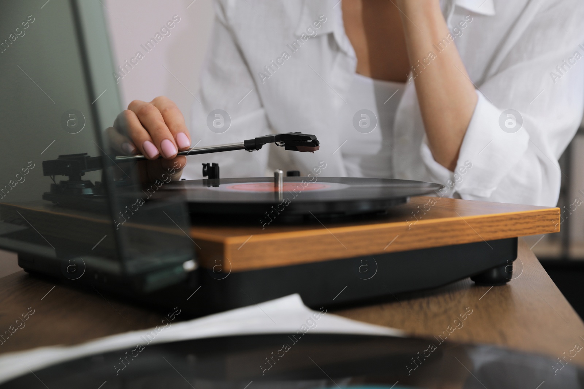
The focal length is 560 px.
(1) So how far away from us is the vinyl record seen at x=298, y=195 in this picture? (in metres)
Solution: 0.548 m
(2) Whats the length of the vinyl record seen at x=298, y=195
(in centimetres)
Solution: 26.6 cm
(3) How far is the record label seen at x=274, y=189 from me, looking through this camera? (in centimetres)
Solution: 62.3 cm
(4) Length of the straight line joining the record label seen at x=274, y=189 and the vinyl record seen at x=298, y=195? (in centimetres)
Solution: 8.0 cm
